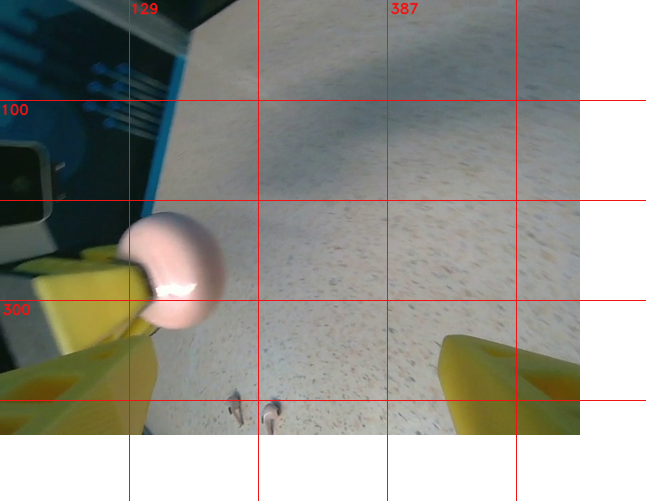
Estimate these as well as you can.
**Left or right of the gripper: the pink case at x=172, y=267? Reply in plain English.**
Going by the photo, left.

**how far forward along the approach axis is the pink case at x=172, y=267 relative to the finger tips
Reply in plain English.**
Approx. 45 millimeters.

